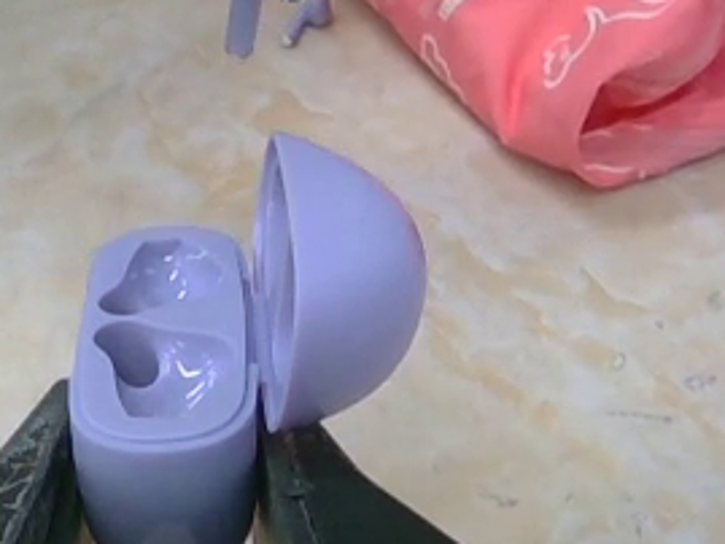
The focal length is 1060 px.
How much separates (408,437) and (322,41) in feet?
0.703

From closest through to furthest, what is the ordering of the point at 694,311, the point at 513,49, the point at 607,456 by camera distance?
the point at 607,456 → the point at 694,311 → the point at 513,49

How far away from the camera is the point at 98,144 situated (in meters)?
0.423

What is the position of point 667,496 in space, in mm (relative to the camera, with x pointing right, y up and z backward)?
(88, -66, -323)

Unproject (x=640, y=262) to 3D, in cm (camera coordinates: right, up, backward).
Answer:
(9.7, 0.3, -39.0)

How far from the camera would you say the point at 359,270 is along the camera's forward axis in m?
0.111

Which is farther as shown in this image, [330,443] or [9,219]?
[9,219]

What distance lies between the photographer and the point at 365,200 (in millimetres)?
118

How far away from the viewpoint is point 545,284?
14.98 inches

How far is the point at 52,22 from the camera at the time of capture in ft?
1.583

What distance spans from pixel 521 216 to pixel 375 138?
0.069 meters

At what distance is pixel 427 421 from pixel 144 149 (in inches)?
6.60

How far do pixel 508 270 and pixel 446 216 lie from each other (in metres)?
0.033

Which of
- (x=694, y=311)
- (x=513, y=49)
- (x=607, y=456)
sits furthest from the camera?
(x=513, y=49)

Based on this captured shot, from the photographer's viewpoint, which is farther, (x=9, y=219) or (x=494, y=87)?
(x=494, y=87)

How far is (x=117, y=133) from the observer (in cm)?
42.9

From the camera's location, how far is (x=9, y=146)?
0.420 m

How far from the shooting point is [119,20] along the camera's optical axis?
0.486 metres

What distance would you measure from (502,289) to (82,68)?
21.3 centimetres

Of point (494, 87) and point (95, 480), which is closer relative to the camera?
point (95, 480)

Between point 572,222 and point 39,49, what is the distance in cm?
24.7

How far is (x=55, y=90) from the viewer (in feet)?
1.465

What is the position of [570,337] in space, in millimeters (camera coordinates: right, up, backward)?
(68, -22, -364)
